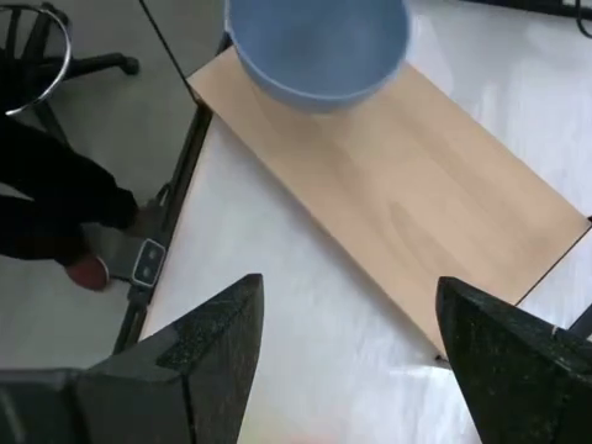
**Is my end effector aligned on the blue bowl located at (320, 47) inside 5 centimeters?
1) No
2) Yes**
1

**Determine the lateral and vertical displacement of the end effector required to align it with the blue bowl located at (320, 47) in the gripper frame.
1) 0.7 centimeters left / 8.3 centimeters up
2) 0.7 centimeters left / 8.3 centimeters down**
1

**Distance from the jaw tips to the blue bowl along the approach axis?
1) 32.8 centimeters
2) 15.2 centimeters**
1

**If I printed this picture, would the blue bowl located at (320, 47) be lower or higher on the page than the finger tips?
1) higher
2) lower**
1

